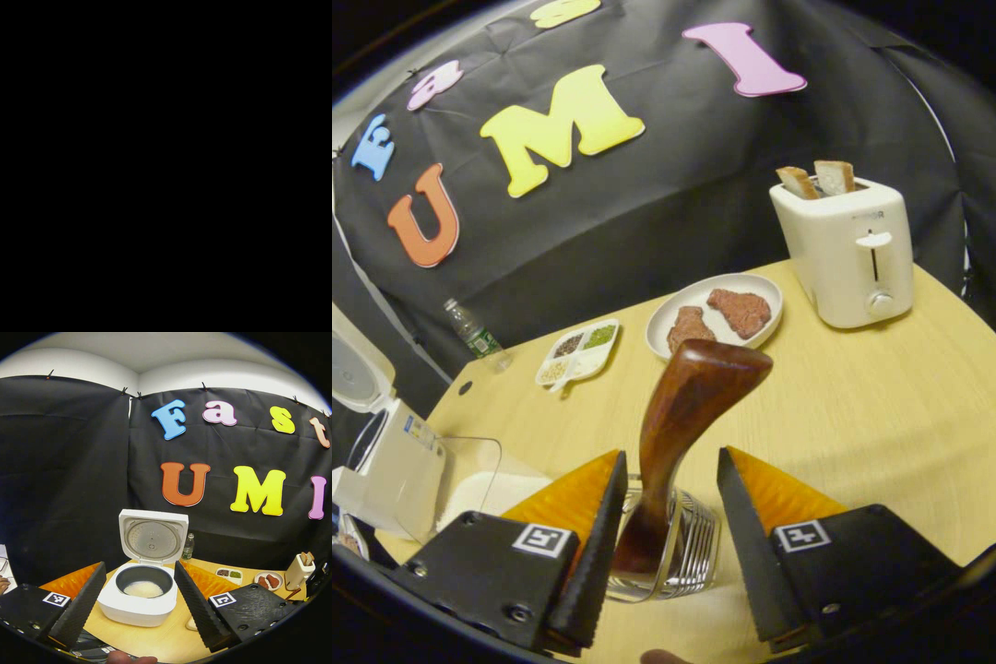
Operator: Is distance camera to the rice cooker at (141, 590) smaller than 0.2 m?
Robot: No
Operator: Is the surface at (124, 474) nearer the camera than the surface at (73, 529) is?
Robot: No
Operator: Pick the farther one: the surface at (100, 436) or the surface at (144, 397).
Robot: The surface at (144, 397)
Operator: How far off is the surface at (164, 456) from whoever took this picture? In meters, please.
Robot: 0.908 m
